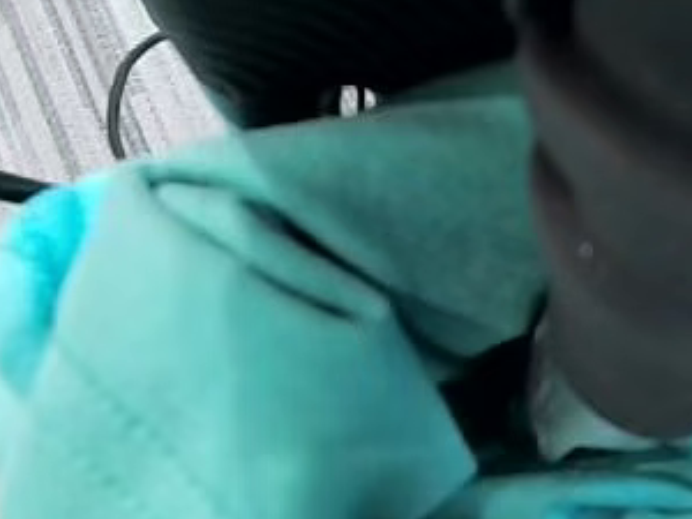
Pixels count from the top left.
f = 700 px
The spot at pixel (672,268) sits 6.5 cm from the camera.
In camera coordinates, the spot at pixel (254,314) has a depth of 8.6 cm.
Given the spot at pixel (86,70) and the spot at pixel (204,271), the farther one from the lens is the spot at pixel (86,70).
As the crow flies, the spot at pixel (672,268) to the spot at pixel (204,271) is 5.3 cm.
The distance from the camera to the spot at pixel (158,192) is 9.1 cm.
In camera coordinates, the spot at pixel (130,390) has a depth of 8.9 cm.
